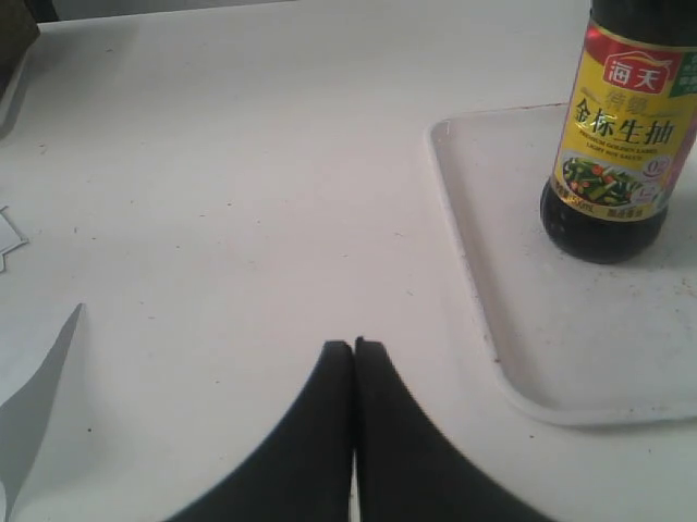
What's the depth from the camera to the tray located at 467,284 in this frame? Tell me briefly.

Around 30.5 centimeters.

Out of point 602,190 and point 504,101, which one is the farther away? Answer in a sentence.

I think point 504,101.

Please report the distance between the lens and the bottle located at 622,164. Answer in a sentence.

Its depth is about 26.2 centimeters.

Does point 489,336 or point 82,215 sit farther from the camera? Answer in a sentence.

It's point 82,215.

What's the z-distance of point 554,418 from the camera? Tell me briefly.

24.6 centimeters, roughly.

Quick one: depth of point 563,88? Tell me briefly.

Around 46.3 centimeters.

